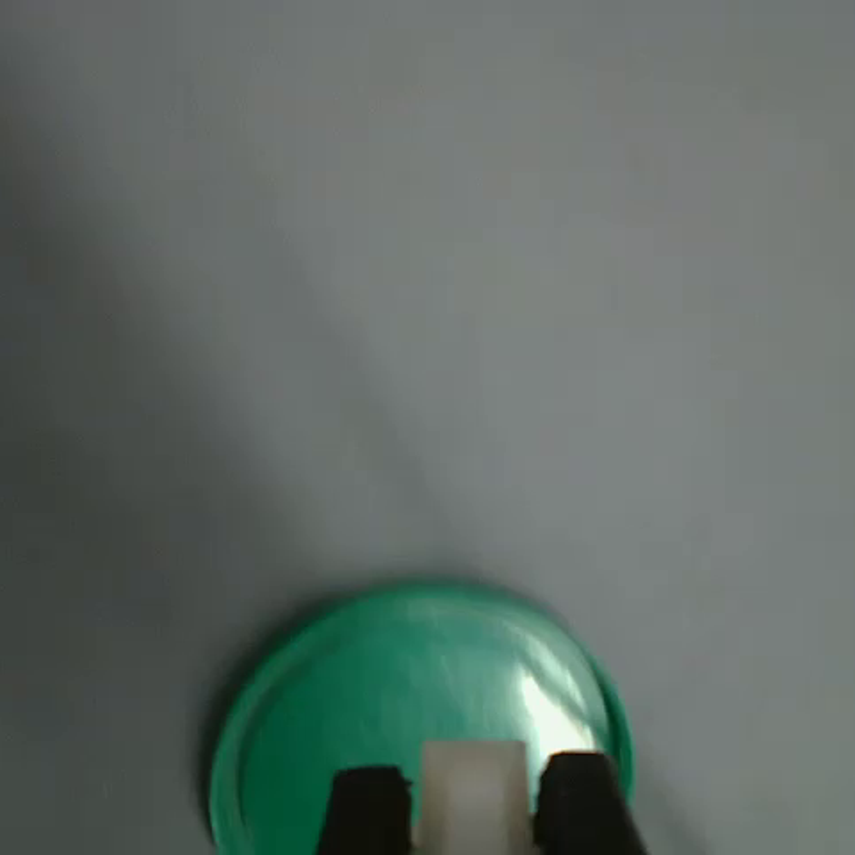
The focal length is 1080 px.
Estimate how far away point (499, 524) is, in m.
0.22
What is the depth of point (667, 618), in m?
0.23
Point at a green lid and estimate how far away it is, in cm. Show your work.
Position in the image: (403, 667)
Edges: (217, 745), (603, 675)
Apparent span = √((603 − 217)² + (745 − 675)²) = 392 px
Actual span ≈ 8.0 cm
Depth = focal length × actual span ÷ apparent span = 1080 × 8.0 ÷ 392 = 22.0 cm
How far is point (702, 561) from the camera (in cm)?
23.0
